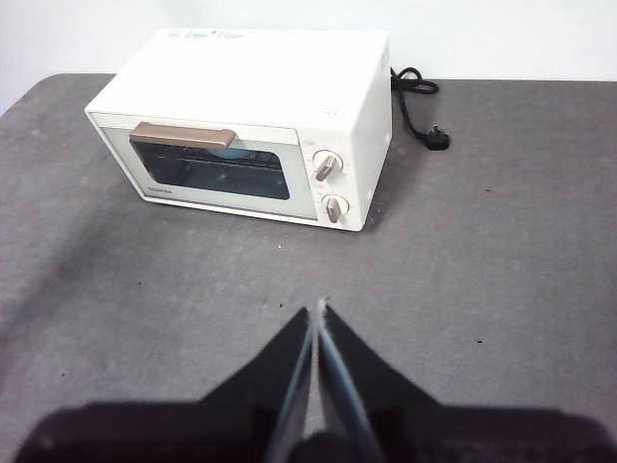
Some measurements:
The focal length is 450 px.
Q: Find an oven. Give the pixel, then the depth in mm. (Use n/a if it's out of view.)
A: 247,123, 514 millimetres
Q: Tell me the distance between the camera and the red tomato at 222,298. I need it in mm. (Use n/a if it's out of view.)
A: n/a
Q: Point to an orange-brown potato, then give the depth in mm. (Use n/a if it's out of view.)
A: n/a
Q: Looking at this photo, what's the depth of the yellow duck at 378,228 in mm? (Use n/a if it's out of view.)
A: n/a
